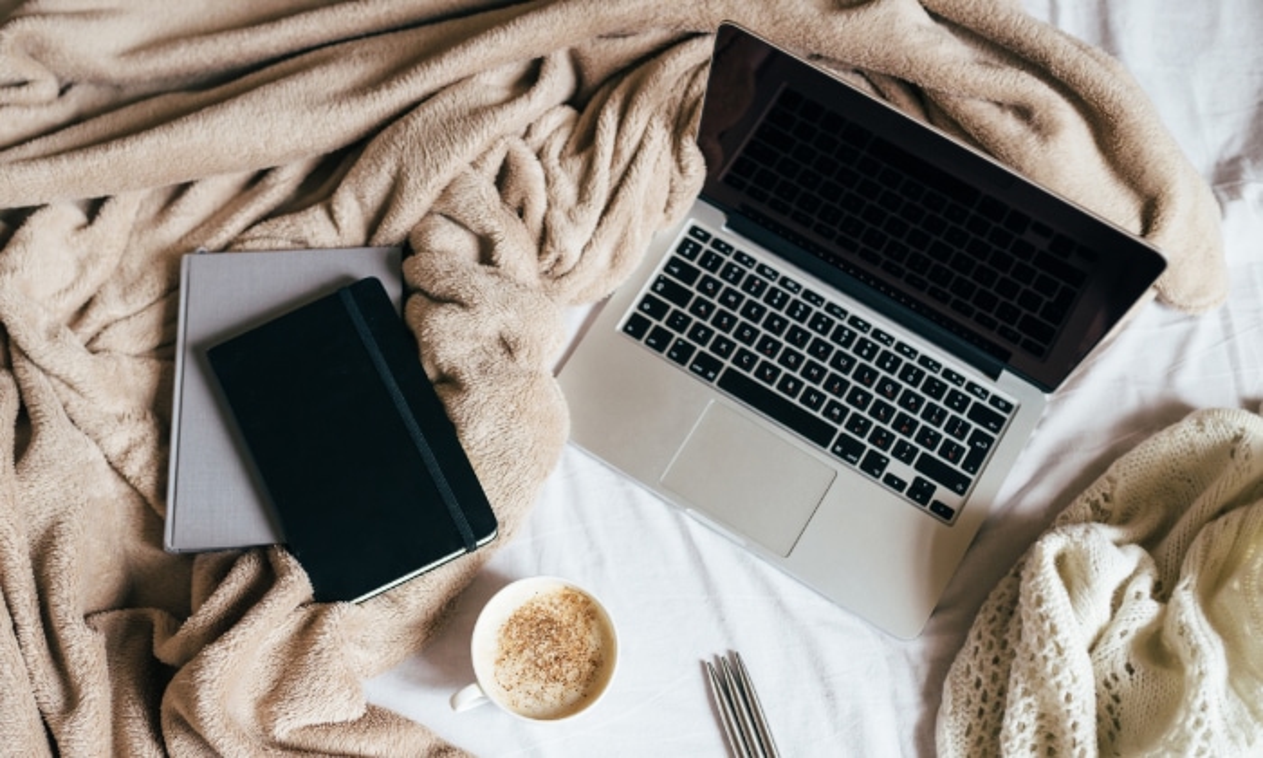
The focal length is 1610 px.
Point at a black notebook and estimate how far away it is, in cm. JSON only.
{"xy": [352, 444], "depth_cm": 110.2}
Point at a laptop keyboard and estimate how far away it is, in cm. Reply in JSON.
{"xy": [821, 372], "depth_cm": 118.2}
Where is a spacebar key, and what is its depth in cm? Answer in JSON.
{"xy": [776, 406], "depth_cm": 117.4}
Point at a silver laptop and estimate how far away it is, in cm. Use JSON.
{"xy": [847, 334], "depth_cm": 119.1}
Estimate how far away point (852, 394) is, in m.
1.177
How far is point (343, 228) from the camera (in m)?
1.174
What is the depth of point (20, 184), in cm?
113.9
